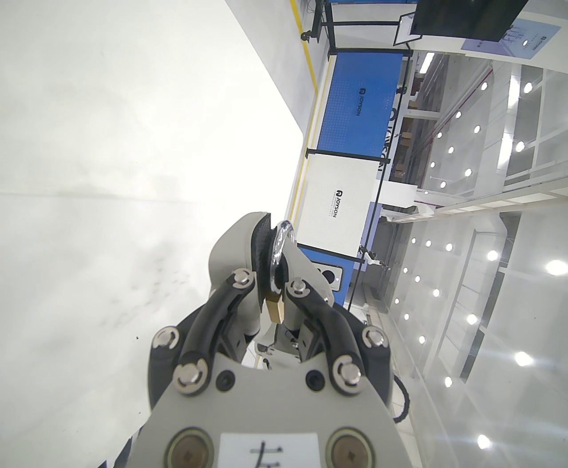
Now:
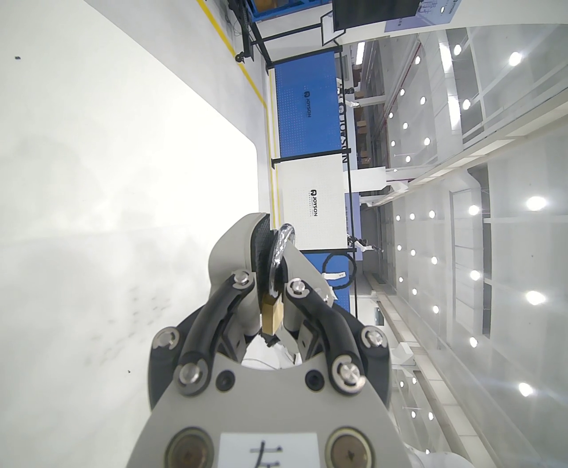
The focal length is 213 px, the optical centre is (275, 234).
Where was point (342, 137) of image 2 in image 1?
[386, 146]
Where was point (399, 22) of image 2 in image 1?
[479, 43]
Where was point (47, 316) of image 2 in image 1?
[76, 274]
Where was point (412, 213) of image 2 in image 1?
[429, 240]
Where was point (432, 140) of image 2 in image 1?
[473, 173]
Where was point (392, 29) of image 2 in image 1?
[469, 49]
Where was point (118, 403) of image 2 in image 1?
[119, 365]
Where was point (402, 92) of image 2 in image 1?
[458, 114]
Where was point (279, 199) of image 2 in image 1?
[303, 191]
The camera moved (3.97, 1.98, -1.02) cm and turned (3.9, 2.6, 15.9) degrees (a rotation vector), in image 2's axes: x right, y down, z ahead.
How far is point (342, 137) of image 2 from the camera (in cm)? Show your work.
In image 1: (386, 146)
Lens distortion: small
Corrected for the turn = (386, 146) rotated by (-3.9, -2.6, -15.9) degrees = (346, 140)
Disparity in x = 346 − 342 = 4 px, too small to triangulate
Depth ≈ 299.6 cm
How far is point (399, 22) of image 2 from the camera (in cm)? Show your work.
In image 1: (479, 43)
Lens distortion: too large to triangulate
Depth ≈ 241.4 cm
